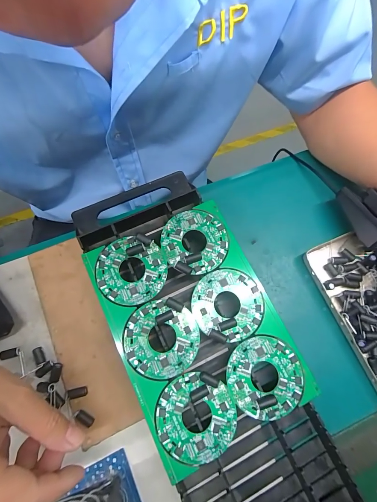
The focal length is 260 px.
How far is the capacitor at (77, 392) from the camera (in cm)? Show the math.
Edge pixels: (67, 395), (88, 390)
Physical size: about 2.1 cm
Apparent size = sqrt((88 - 67)^2 + (395 - 390)^2) = 22 px
Distance from the camera = focal length * physical size / apparent size = 260 * 2.1 / 22 = 24.8 cm
